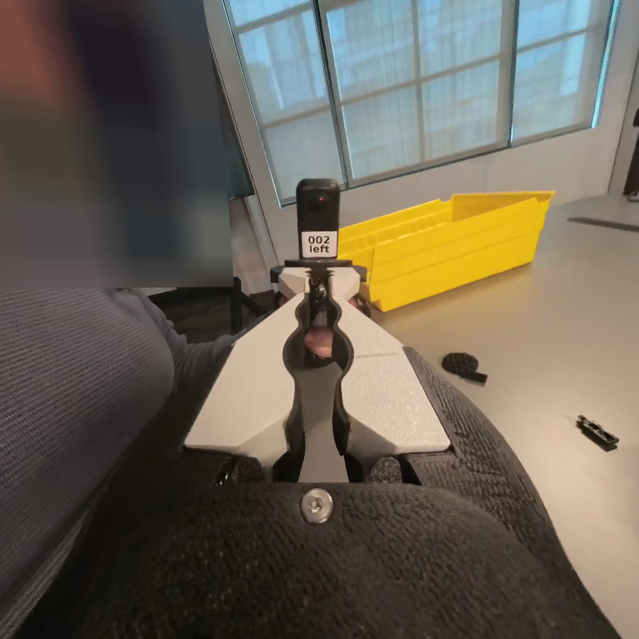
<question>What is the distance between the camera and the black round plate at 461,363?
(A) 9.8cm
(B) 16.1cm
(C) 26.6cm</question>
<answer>(C) 26.6cm</answer>
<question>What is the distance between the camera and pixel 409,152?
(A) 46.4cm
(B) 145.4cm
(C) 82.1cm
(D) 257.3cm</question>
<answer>(D) 257.3cm</answer>
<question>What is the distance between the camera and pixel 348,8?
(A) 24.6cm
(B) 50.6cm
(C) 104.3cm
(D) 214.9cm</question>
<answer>(D) 214.9cm</answer>
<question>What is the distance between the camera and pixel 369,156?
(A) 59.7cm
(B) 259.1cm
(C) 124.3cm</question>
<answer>(B) 259.1cm</answer>
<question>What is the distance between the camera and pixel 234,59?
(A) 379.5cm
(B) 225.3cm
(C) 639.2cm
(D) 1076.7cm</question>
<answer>(B) 225.3cm</answer>
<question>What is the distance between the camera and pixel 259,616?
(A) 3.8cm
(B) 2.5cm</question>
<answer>(A) 3.8cm</answer>
